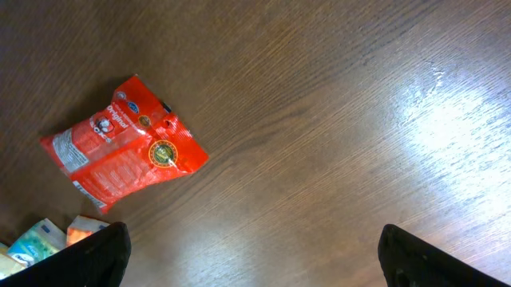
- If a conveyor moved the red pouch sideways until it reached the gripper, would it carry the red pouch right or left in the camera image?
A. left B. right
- B
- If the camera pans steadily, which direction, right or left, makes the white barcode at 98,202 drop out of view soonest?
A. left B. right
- B
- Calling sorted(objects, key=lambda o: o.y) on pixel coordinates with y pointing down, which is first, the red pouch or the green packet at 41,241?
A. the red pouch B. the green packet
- A
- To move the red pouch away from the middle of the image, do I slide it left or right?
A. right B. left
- B
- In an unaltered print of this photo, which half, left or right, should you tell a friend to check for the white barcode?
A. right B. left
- B
